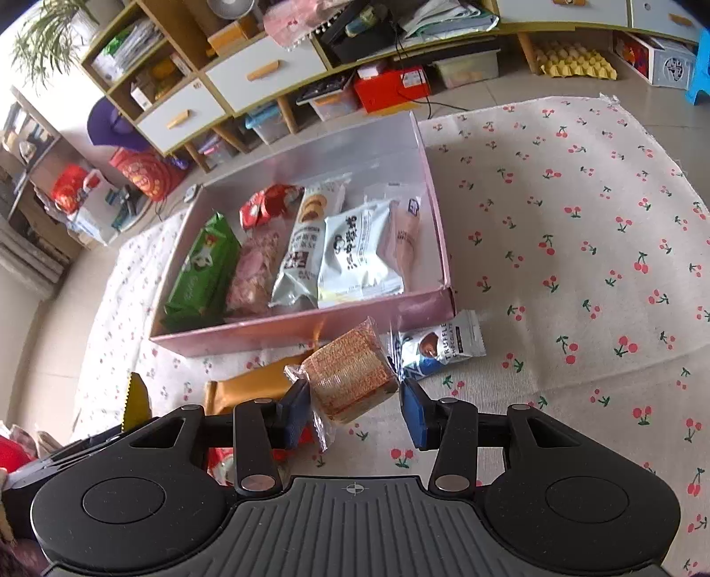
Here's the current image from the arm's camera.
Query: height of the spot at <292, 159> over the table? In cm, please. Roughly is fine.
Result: 3 cm
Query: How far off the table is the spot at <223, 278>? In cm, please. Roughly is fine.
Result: 4 cm
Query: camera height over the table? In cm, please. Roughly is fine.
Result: 20 cm
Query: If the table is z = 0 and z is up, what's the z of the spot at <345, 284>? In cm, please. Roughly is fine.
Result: 3 cm
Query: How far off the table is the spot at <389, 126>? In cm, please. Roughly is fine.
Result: 3 cm
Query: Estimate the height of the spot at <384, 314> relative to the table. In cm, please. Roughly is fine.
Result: 3 cm
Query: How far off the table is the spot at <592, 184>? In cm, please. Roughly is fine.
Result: 0 cm
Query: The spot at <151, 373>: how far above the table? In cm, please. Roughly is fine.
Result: 0 cm
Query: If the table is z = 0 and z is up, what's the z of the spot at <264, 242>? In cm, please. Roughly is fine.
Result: 3 cm
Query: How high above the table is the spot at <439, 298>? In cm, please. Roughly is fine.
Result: 3 cm
